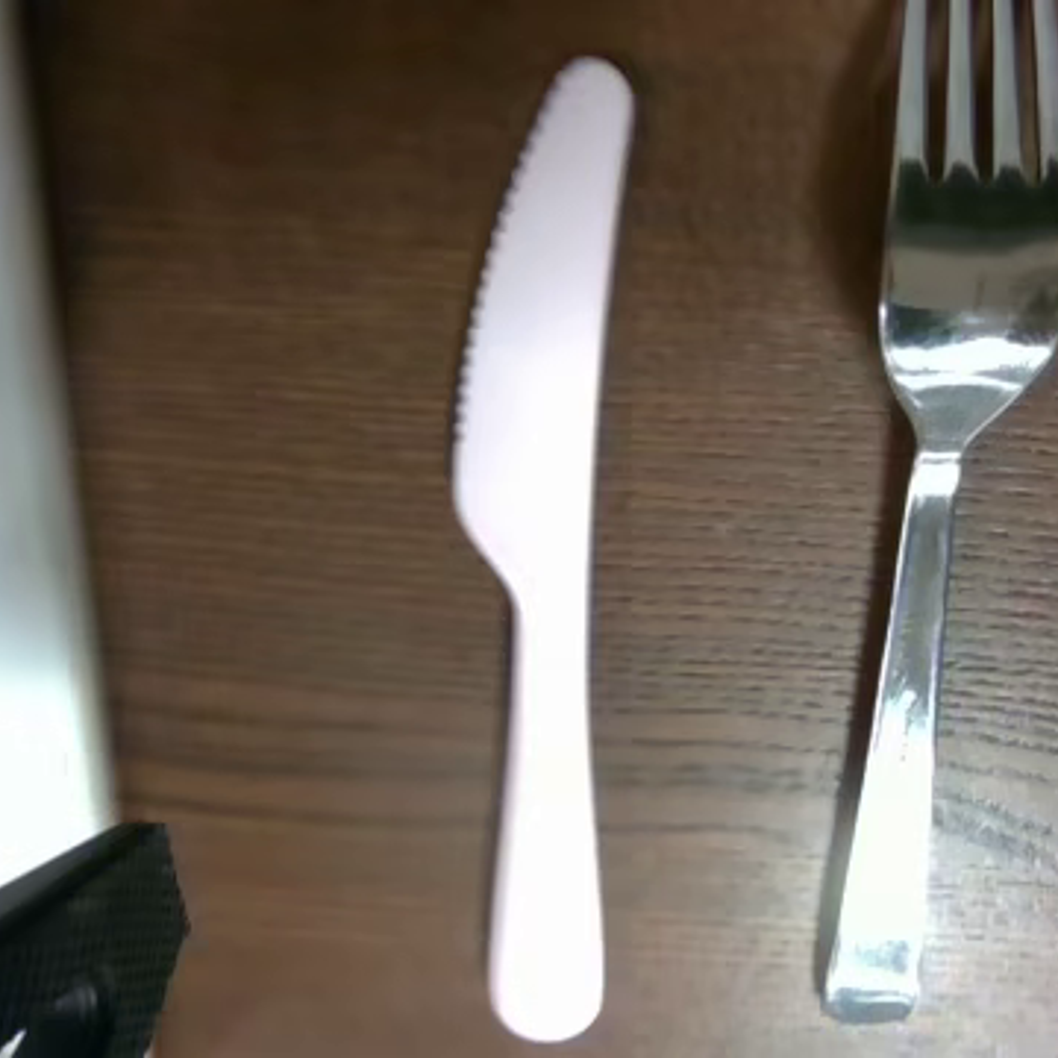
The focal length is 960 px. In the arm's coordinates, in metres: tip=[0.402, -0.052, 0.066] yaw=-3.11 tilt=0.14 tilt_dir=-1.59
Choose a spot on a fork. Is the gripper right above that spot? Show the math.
Fork: pixel (980, 221)
Spot straight below the gripper: (622, 607)
Offset right in the image ~ 0.050 m
Offset up in the image ~ 0.063 m
Image right, in the arm's axes = (cos(yaw), sin(yaw)) = (cos(-3.11), sin(-3.11)) = (-1.000, -0.032)
Image up, in the arm's axes = (-sin(yaw), cos(yaw)) = (0.032, -1.000)
Move = offset right * image right + offset up * image up = 0.050 * (-1.000, -0.032) + 0.063 * (0.032, -1.000) = (-0.048, -0.065) m
Goal = tip + move = (0.402, -0.052) + (-0.048, -0.065) = (0.354, -0.117) m
Distance to move = sqrt((-0.048)**2 + (-0.065)**2) = 0.081 m
Lined up (within 0.02 m)? 0.081 >= 0.02, so no
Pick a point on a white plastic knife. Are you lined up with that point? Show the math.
White plastic knife: pixel (536, 327)
Spot straight below the gripper: (622, 607)
Offset right in the image ~ -0.013 m
Offset up in the image ~ 0.048 m
Image right, in the arm's axes = (cos(yaw), sin(yaw)) = (cos(-3.11), sin(-3.11)) = (-1.000, -0.032)
Image up, in the arm's axes = (-sin(yaw), cos(yaw)) = (0.032, -1.000)
Move = offset right * image right + offset up * image up = -0.013 * (-1.000, -0.032) + 0.048 * (0.032, -1.000) = (0.015, -0.048) m
Goal = tip + move = (0.402, -0.052) + (0.015, -0.048) = (0.417, -0.100) m
Distance to move = sqrt(0.015**2 + (-0.048)**2) = 0.050 m
Lined up (within 0.02 m)? 0.050 >= 0.02, so no
